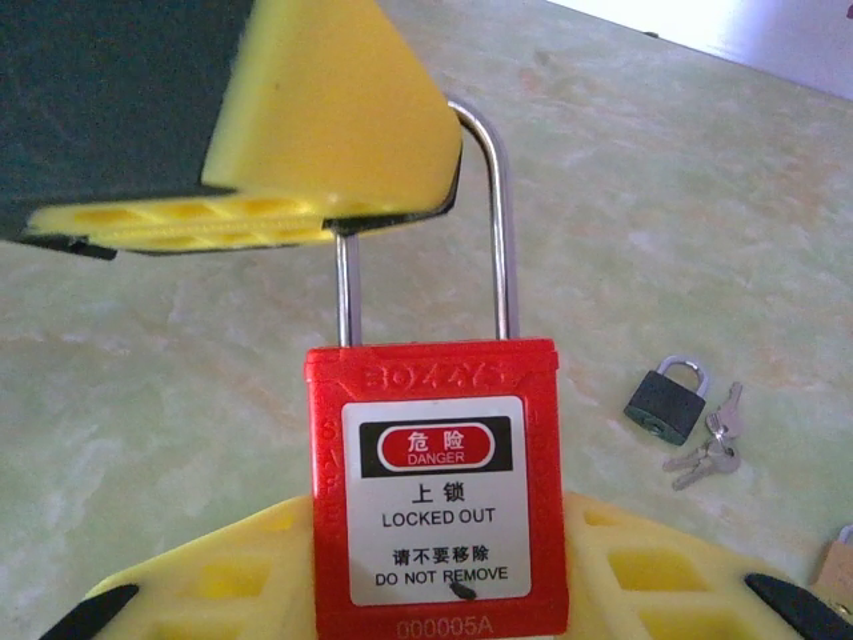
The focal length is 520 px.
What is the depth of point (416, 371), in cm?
7.6
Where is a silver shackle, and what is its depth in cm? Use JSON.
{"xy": [504, 280], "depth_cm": 8.8}
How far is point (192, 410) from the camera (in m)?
0.267
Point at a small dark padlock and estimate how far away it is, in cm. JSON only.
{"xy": [664, 407], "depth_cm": 26.1}
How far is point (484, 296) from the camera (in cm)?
31.9
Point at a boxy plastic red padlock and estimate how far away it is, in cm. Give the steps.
Position in the image: (440, 543)
Endpoints: (305, 376), (556, 366)
Span in the image = √((556 − 305)² + (376 − 366)²) = 251 px
Physical span ≈ 3.7 cm
Distance = focal length × physical span / span in the image = 520 × 3.7 / 251 = 7.7 cm
